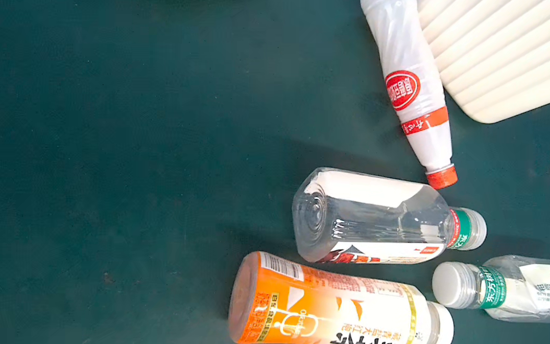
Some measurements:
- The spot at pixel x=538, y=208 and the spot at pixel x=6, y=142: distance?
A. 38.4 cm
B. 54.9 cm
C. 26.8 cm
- B.
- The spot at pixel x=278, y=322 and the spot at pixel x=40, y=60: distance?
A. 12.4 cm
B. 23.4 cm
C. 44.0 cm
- B.
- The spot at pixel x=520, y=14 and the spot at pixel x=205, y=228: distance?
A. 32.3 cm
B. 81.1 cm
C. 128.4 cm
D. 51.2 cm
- A.
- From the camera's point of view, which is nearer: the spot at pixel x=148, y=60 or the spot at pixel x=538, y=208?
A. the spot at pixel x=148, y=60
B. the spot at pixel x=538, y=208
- A.
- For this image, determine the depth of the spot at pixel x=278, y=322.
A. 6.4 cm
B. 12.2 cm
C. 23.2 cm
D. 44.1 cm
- C.
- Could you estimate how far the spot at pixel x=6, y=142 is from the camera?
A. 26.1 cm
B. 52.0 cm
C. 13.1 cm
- A.
